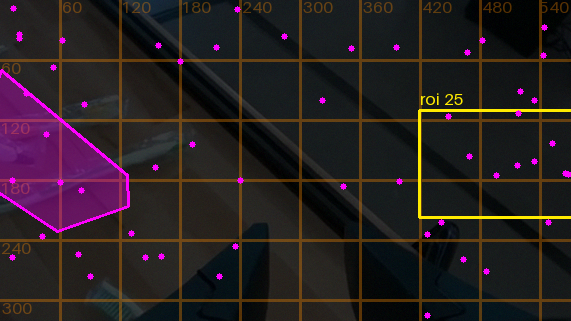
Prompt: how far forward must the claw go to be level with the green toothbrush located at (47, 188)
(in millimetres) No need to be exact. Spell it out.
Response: one hundred eighty-one millimetres

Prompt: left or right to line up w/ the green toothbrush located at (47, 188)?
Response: left

